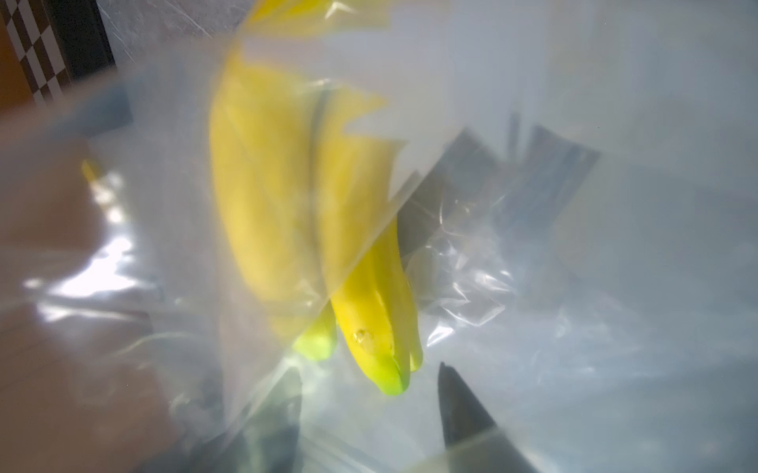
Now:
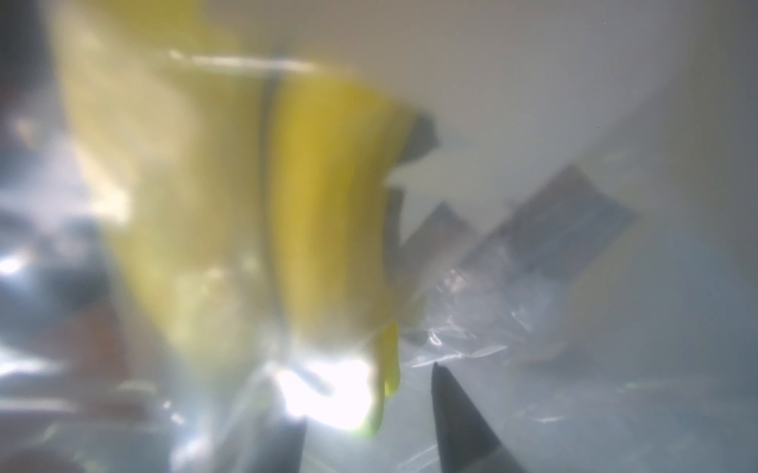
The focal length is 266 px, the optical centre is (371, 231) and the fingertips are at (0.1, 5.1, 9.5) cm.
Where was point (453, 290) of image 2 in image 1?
[455, 266]
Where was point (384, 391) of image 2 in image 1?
[410, 366]
